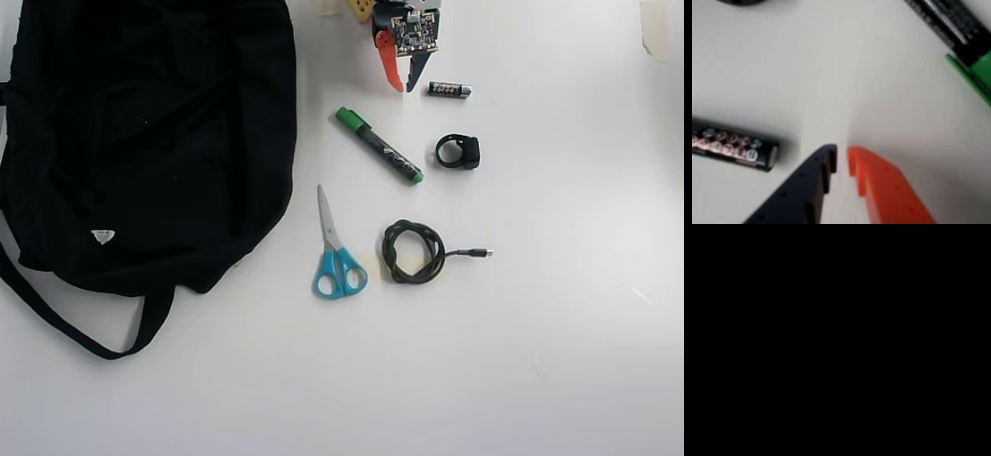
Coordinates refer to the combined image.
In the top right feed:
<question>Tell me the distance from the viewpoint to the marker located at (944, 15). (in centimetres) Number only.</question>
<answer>11.4</answer>
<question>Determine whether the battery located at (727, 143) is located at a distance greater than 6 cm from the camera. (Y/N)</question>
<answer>Y</answer>
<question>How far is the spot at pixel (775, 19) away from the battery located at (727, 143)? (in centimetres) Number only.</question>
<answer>3.2</answer>
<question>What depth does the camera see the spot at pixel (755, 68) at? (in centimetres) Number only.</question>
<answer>11.8</answer>
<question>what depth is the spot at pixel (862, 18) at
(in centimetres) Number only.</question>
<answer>12.0</answer>
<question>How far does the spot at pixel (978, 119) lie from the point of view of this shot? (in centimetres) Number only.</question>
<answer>12.2</answer>
